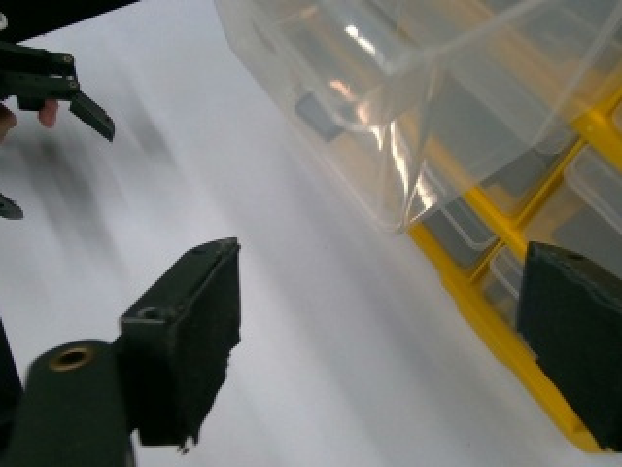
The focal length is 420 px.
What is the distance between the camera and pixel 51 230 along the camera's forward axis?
0.393 m

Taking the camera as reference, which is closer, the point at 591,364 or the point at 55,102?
the point at 591,364

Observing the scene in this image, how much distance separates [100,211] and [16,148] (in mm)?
122

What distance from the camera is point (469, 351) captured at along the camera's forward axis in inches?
12.83

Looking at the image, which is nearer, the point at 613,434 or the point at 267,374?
the point at 613,434

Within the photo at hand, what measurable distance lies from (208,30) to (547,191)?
1.428 feet

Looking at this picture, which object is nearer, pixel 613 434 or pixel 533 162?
pixel 613 434

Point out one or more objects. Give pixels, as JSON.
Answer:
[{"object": "pulled-out drawer", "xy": [393, 88]}]

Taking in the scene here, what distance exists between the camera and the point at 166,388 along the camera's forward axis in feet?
0.231

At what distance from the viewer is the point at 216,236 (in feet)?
1.250

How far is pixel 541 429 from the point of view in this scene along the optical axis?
0.299 metres

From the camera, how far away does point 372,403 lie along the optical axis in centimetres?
31.3

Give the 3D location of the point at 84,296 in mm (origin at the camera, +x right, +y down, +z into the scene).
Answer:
(-189, 53, 364)

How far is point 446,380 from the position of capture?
0.318 meters

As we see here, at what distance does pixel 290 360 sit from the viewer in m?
0.331

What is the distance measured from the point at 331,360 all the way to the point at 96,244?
9.12 inches

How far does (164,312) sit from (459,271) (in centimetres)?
29.4

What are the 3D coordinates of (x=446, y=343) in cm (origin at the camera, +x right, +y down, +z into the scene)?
(10.8, 8.8, 32.9)
